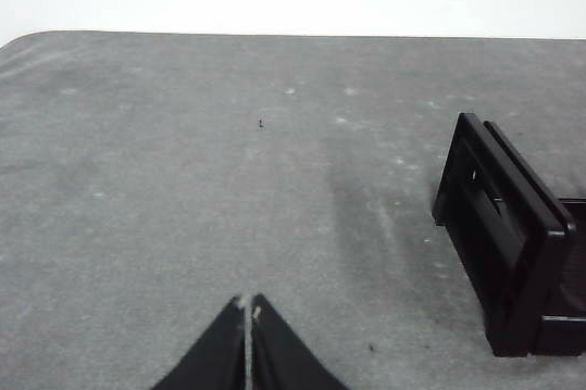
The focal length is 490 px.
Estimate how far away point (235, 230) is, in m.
0.334
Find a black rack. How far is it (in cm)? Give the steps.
Location: (519, 238)
Endpoints: (510, 142), (510, 355)
Span in the image = 355 - 142 = 213 px
Physical span ~ 11.1 cm
Distance from the camera = focal length * physical span / span in the image = 490 * 11.1 / 213 = 25.5 cm
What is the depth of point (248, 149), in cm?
42.8
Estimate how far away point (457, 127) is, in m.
0.306
